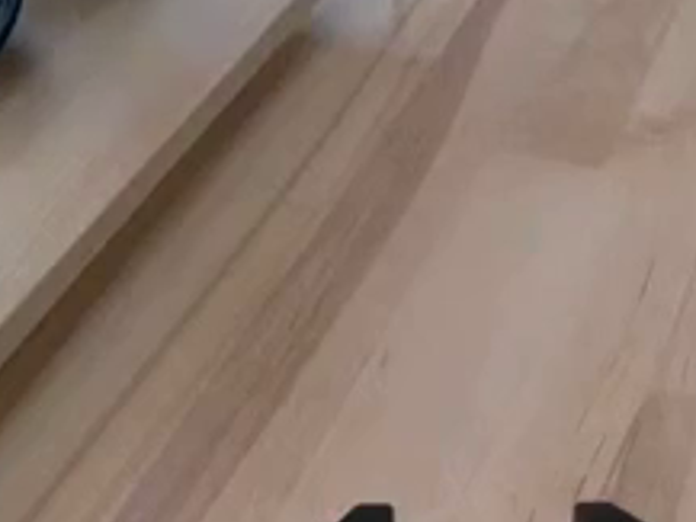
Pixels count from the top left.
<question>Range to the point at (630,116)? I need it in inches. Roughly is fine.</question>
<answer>Depth: 18 in.</answer>
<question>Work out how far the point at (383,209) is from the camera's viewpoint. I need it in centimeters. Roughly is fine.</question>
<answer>About 41 cm.</answer>
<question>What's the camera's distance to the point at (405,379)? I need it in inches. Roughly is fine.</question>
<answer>The depth is 14 in.</answer>
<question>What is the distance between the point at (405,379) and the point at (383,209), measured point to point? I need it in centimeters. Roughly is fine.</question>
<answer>9 cm or so.</answer>
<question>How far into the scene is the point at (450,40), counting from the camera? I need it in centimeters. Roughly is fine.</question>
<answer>Around 50 cm.</answer>
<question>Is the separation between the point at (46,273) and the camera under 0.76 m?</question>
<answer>Yes</answer>
